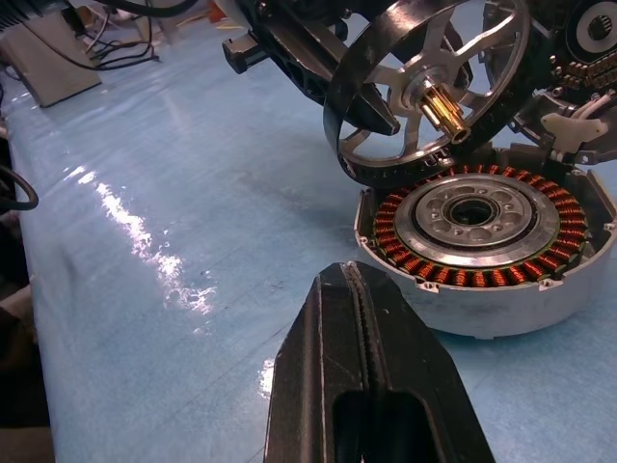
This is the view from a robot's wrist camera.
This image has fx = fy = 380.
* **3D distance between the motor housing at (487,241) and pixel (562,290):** 1.1 inches
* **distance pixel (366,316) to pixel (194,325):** 5.2 inches
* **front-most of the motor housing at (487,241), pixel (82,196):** the motor housing at (487,241)
